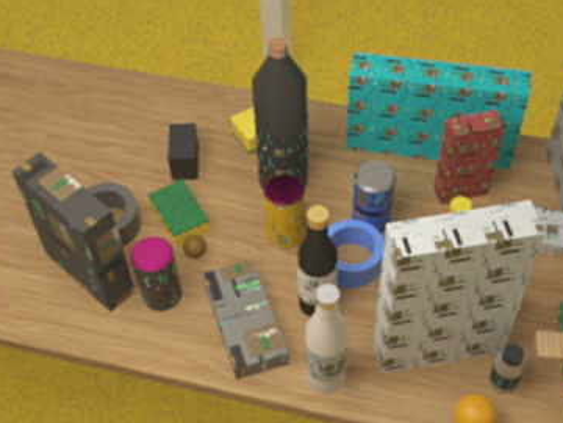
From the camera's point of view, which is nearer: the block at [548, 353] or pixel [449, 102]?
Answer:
The block at [548, 353]
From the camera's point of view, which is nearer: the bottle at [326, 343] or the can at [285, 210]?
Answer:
The bottle
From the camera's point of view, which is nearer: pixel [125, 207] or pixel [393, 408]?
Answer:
Pixel [393, 408]
